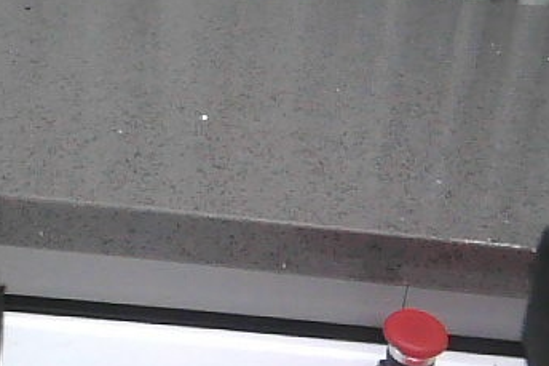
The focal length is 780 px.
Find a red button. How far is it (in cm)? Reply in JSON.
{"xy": [412, 331], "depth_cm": 47.0}
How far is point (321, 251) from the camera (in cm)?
53.7
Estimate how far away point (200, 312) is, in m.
0.581
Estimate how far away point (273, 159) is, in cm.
60.9
